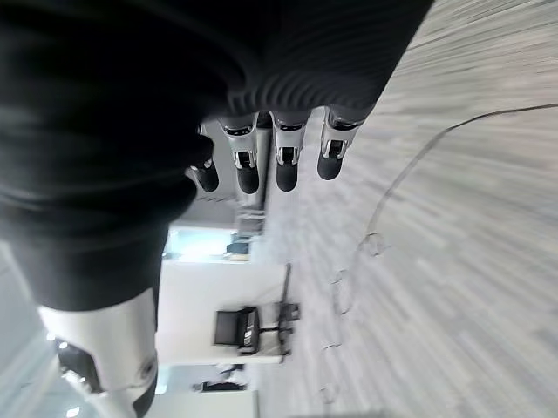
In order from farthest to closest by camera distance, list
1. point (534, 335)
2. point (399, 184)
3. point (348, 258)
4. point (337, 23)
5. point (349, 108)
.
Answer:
point (348, 258) → point (399, 184) → point (534, 335) → point (349, 108) → point (337, 23)

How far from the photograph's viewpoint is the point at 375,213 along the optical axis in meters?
1.44

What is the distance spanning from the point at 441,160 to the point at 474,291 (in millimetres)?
471

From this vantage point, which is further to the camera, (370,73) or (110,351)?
(110,351)

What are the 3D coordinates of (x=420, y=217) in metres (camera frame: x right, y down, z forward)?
(0.617, -0.020, 1.102)

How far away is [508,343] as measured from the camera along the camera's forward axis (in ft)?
2.37

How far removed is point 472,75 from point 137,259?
1.19m

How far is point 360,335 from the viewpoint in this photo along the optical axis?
4.892ft

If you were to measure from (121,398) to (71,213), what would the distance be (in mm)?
86

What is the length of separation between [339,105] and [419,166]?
4.060 feet

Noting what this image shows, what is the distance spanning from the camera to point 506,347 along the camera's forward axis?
729mm

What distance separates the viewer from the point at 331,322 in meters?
1.87

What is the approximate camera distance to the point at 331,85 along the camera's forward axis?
63mm

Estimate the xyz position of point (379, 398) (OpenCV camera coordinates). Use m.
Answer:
(0.523, 0.812, 1.272)

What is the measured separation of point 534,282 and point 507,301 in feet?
0.29

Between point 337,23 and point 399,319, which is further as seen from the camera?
point 399,319

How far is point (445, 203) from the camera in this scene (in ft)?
3.21

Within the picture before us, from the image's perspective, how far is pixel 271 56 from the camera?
0.06 metres

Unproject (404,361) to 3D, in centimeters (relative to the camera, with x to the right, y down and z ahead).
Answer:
(56.6, 57.3, 113.3)

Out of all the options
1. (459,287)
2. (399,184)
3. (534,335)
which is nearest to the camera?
(534,335)

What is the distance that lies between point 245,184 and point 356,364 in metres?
1.61

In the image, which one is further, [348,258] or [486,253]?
[348,258]

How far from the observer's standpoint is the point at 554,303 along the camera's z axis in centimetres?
62.5
